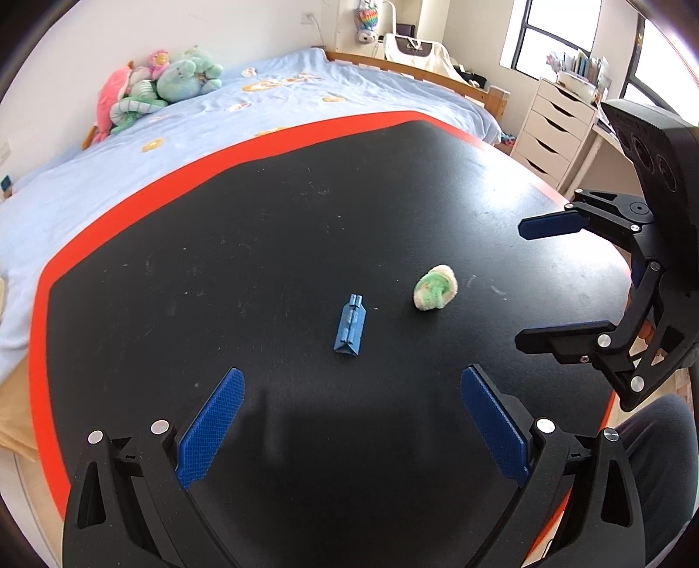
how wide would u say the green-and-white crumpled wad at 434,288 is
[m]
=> 0.025
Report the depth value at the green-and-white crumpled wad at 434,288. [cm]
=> 17.6
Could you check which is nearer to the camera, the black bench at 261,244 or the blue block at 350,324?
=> blue block
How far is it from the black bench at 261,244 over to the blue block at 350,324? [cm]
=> 10.7
